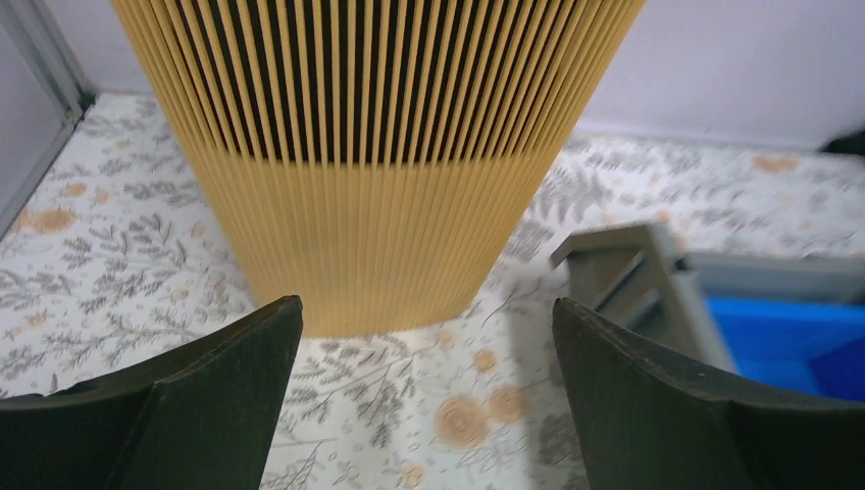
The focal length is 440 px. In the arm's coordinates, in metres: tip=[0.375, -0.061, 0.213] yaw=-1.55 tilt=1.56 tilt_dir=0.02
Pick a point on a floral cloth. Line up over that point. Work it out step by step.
Floral cloth: pixel (424, 407)
Spot straight below the gripper: (388, 460)
Error right in the picture: about 0.025 m
Error up in the picture: about 0.038 m
Picture right, in the arm's axes = (cos(yaw), sin(yaw)) = (cos(-1.55), sin(-1.55)) = (0.021, -1.000)
Picture up, in the arm's axes = (-sin(yaw), cos(yaw)) = (1.000, 0.021)
Move = error right * picture right + error up * picture up = 0.025 * (0.021, -1.000) + 0.038 * (1.000, 0.021) = (0.039, -0.024) m
Target = tip + move = (0.375, -0.061) + (0.039, -0.024) = (0.414, -0.085) m
Length of the move = sqrt(0.039^2 + (-0.024)^2) = 0.046 m
Lined up before the move (within 0.02 m)? 0.046 >= 0.02, so no
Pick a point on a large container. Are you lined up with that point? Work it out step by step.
Large container: pixel (373, 116)
Spot straight below the gripper: (388, 460)
Error right in the picture: about -0.025 m
Error up in the picture: about 0.076 m
Picture right, in the arm's axes = (cos(yaw), sin(yaw)) = (cos(-1.55), sin(-1.55)) = (0.021, -1.000)
Picture up, in the arm's axes = (-sin(yaw), cos(yaw)) = (1.000, 0.021)
Move = error right * picture right + error up * picture up = -0.025 * (0.021, -1.000) + 0.076 * (1.000, 0.021) = (0.075, 0.027) m
Target = tip + move = (0.375, -0.061) + (0.075, 0.027) = (0.450, -0.034) m
Length of the move = sqrt(0.075^2 + 0.027^2) = 0.080 m
Lined up (within 0.02 m)? 0.080 >= 0.02, so no
